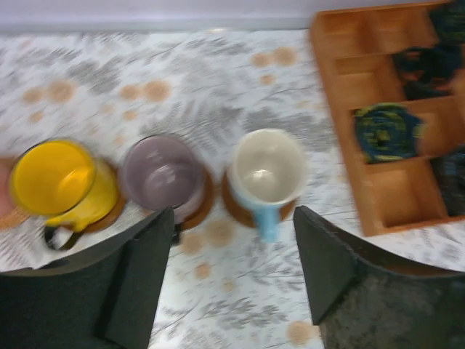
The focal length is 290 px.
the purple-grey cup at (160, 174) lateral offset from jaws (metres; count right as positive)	-0.10
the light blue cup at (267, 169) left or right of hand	right
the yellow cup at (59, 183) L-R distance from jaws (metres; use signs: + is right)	-0.23
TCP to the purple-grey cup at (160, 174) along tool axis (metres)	0.17
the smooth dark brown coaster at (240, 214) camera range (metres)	0.38
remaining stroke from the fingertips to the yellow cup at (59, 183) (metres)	0.15
